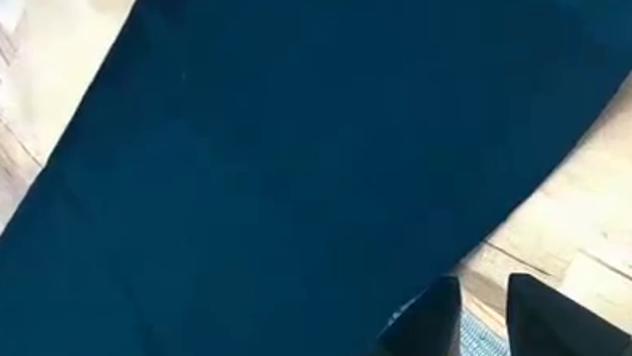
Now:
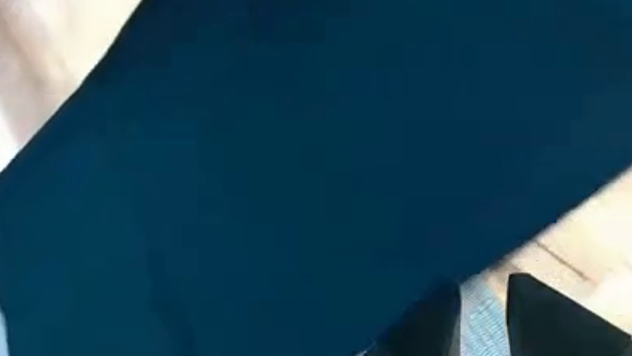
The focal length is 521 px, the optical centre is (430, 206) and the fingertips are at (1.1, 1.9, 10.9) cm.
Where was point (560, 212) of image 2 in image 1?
[511, 208]
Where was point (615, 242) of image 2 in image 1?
[566, 232]
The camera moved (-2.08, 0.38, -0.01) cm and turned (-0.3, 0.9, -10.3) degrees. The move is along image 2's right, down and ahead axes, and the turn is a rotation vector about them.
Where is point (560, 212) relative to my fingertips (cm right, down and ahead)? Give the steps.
Match in image 1: (511, 208)
Lens distortion: small
With the camera's turn undone = (511, 208) rotated by (0.3, -0.9, 10.3) degrees = (501, 219)
Parallax in x = 501 − 560 = -59 px
Pixels from centre = 501 − 430 = 71 px
Depth = (focal length × move right − pixels from centre × move ahead) / parallax = (521 × (-2.08) − 71 × (-0.01)) / (-59) = (-1083.68 − (-0.71)) / (-59) = -1082.97 / (-59) = 18.4 cm
Right of the camera = (x − centre x) × depth / focal length = (560 − 430) × 18.4 / 521 = 4.6 cm
Down from the camera = (y − centre y) × depth / focal length = (212 − 206) × 18.4 / 521 = 0.2 cm
From the fingertips = (right, down, depth) − fingertips = (4.6, 0.2, 18.4) − (1.1, 1.9, 10.9) = (3.5, -1.7, 7.5) cm
If I closed now, would that point be between the fingertips? no
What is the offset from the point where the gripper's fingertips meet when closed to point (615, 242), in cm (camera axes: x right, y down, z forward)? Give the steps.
Match in image 1: (566, 232)
Lens distortion: small
With the camera's turn undone = (566, 232) rotated by (0.3, -0.9, 10.3) degrees = (551, 252)
Parallax in x = 551 − 615 = -64 px
Pixels from centre = 551 − 430 = 121 px
Depth = (focal length × move right − pixels from centre × move ahead) / parallax = (521 × (-2.08) − 121 × (-0.01)) / (-64) = (-1083.68 − (-1.21)) / (-64) = -1082.47 / (-64) = 16.9 cm
Right of the camera = (x − centre x) × depth / focal length = (615 − 430) × 16.9 / 521 = 6.0 cm
Down from the camera = (y − centre y) × depth / focal length = (242 − 206) × 16.9 / 521 = 1.2 cm
From the fingertips = (right, down, depth) − fingertips = (6.0, 1.2, 16.9) − (1.1, 1.9, 10.9) = (4.9, -0.7, 6.0) cm
If I closed now, would that point be between the fingertips? no
